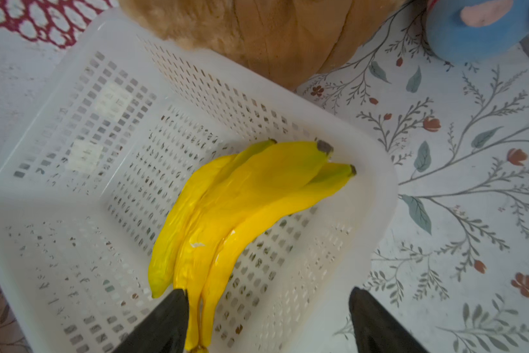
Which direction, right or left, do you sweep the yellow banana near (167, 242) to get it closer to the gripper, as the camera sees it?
right
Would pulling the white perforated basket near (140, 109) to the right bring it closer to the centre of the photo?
yes
